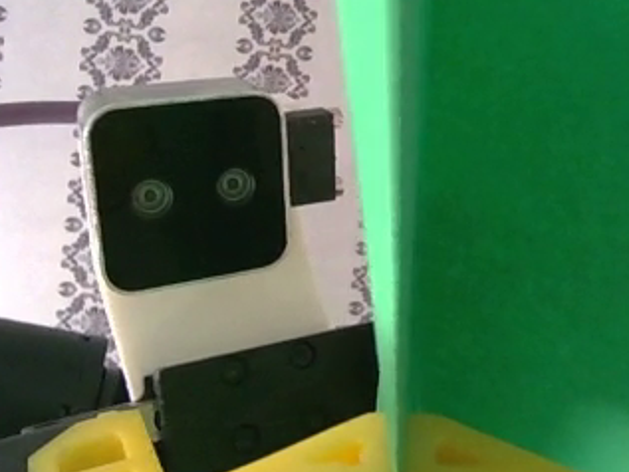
how far behind the spot at (288, 217), depth-wise, is the spot at (296, 98)?
=> Roughly 56.3 cm farther from the camera.
Distance from the spot at (308, 58) to the spot at (554, 201)?
=> I get 63.2 cm.
What's the camera's distance to the spot at (554, 201)?
=> 11.3 cm from the camera.
Range to the spot at (22, 248)?
=> I'd say 73.8 cm.
In this picture, how far from the camera is the spot at (308, 58)?
=> Close to 72.2 cm.
At what distance from the camera does the spot at (44, 217) appear?
=> Depth: 73.5 cm.
How far off is the spot at (171, 4) from whoever took this picture?
=> Estimated at 70.0 cm.
How far would I have to move to get from the spot at (22, 248) to the spot at (296, 98) in a straight line?
=> I'd say 28.2 cm.
